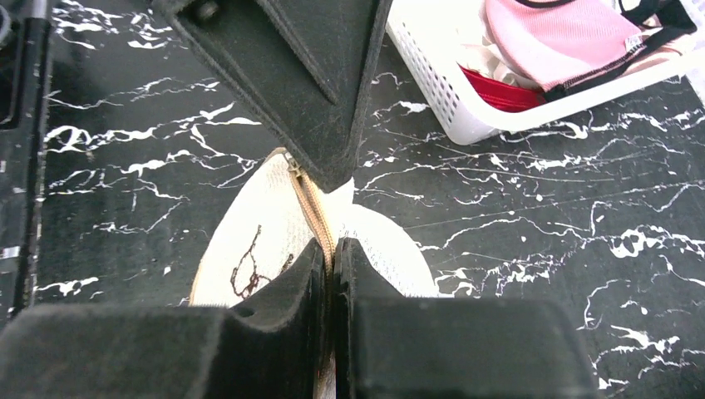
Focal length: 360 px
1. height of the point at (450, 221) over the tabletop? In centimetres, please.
~0.0 centimeters
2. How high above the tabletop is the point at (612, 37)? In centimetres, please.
~9.4 centimeters
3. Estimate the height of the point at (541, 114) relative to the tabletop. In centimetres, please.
~10.6 centimeters
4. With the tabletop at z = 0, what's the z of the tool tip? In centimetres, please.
~16.2 centimeters
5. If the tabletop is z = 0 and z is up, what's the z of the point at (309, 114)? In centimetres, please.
~20.3 centimeters
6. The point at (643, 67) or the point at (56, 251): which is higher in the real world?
The point at (643, 67)
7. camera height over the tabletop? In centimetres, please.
~30.8 centimeters
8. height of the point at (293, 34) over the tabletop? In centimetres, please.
~22.6 centimeters
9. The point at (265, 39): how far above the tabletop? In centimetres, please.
~22.2 centimeters
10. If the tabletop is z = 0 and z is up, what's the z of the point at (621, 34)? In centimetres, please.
~9.6 centimeters
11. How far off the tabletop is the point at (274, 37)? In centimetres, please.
~22.2 centimeters
